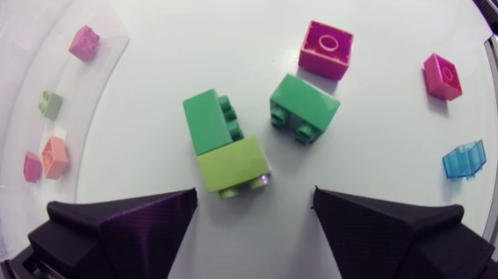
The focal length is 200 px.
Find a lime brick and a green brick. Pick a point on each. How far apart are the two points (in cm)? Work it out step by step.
Lime brick: pixel (233, 166), depth: about 9.0 cm
Green brick: pixel (305, 106), depth: about 9.3 cm
Offset in the image plane: about 4.4 cm
Depth offset = 9.3 - 9.0 = 0.3 cm
Total distance = sqrt(offset in the image plane^2 + depth offset^2) = sqrt(4.4^2 + 0.3^2) = 4.4 cm
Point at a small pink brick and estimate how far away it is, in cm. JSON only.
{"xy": [325, 56], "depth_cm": 10.7}
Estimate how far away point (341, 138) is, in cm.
11.9
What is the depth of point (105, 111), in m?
0.14
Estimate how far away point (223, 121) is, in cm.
9.6
